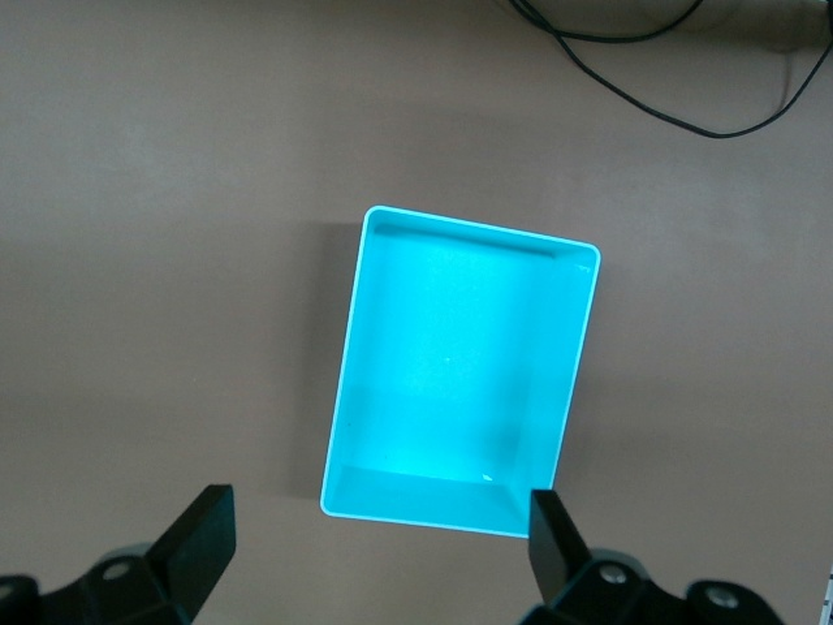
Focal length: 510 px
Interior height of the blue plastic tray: 9.8 centimeters
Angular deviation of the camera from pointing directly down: 8°
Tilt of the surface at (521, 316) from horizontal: 1°
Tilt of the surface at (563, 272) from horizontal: 83°
